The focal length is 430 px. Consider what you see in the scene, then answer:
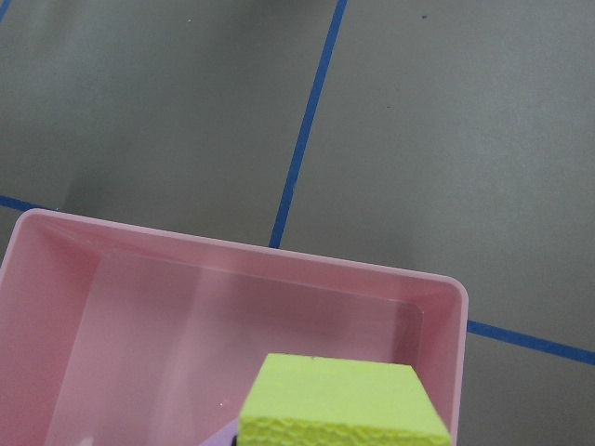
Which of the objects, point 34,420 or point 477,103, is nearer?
point 34,420

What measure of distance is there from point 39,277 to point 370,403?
321mm

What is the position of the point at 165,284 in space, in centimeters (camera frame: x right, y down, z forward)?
(-12.1, 5.8, 39.0)

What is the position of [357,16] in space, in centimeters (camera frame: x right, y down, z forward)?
(6.2, -21.4, 44.6)

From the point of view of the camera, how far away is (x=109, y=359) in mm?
378

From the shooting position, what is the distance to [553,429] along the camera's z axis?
331 mm

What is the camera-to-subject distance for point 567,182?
37.9cm

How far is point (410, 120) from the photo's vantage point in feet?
1.346

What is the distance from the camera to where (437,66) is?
42.2 centimetres

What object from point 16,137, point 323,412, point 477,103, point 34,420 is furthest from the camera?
point 16,137

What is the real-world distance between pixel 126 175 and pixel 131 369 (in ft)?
0.606

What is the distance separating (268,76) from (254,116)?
0.152ft

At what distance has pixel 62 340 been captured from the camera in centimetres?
37.6

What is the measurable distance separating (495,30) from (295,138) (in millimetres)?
228

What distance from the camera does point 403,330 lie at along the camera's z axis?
35.9 centimetres

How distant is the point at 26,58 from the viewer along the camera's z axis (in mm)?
478

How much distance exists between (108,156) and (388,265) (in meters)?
0.296

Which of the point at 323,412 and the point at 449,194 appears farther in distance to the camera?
the point at 449,194

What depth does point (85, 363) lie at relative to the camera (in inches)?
14.90

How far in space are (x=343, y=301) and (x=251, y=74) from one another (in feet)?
0.812

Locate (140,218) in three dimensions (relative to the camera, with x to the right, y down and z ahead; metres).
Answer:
(-0.151, -0.002, 0.413)

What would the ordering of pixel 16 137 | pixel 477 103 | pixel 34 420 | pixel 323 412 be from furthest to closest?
pixel 16 137 > pixel 477 103 > pixel 34 420 > pixel 323 412
